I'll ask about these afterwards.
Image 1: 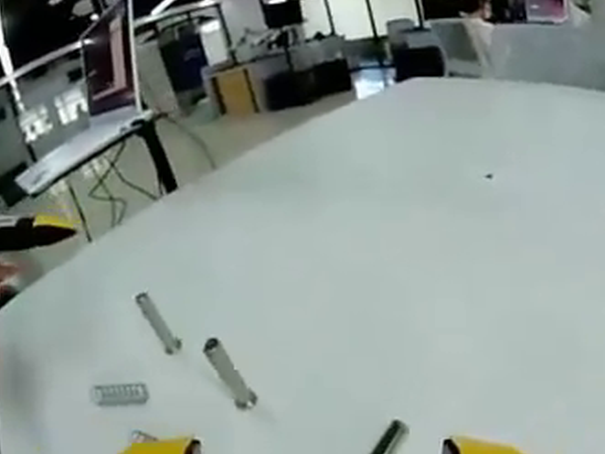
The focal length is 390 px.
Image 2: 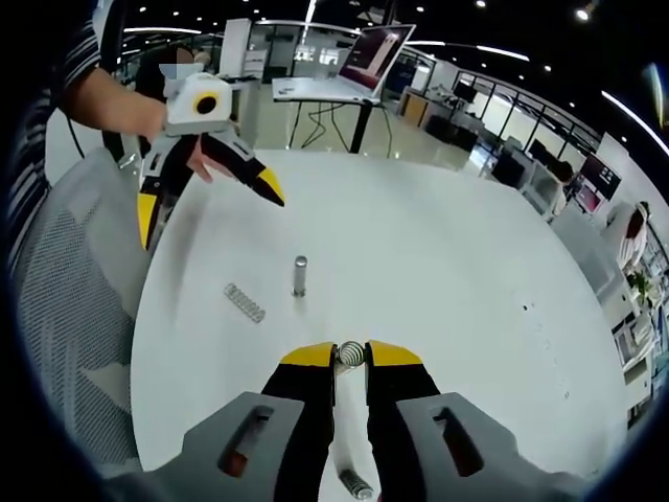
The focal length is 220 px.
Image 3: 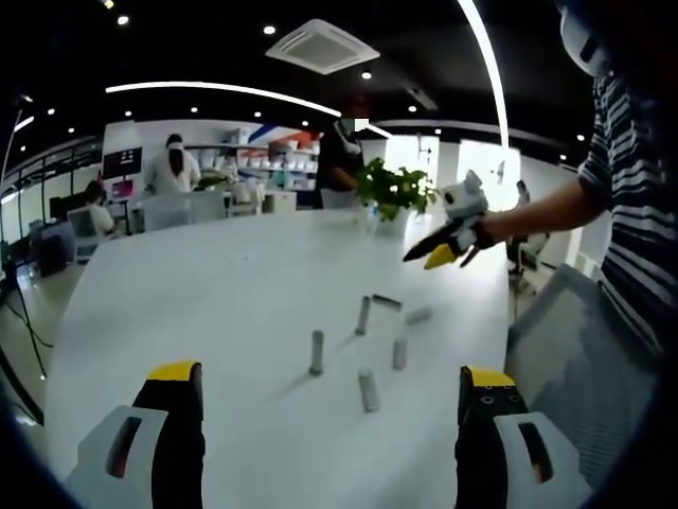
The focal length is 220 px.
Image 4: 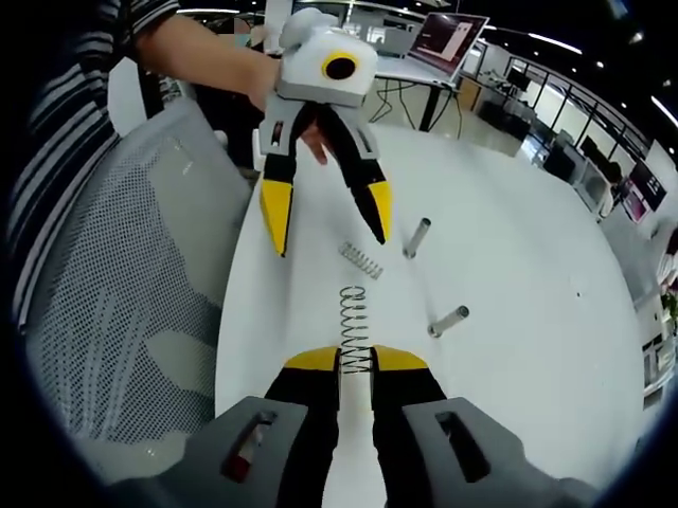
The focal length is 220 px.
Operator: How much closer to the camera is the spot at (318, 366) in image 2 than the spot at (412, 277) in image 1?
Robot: 228 mm
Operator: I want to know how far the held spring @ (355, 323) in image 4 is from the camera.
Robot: 209 mm
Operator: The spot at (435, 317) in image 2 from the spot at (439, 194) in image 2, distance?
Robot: 351 mm
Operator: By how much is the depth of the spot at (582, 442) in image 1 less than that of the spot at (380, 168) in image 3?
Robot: 758 mm
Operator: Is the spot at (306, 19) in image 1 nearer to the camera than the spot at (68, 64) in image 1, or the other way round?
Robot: the spot at (68, 64) in image 1
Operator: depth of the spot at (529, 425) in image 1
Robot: 167 mm
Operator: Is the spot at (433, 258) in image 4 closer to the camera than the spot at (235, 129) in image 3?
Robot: yes
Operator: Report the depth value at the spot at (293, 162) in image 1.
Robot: 652 mm
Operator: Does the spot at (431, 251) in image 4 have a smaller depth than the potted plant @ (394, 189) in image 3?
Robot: yes
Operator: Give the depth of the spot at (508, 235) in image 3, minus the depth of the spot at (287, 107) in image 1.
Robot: -4877 mm
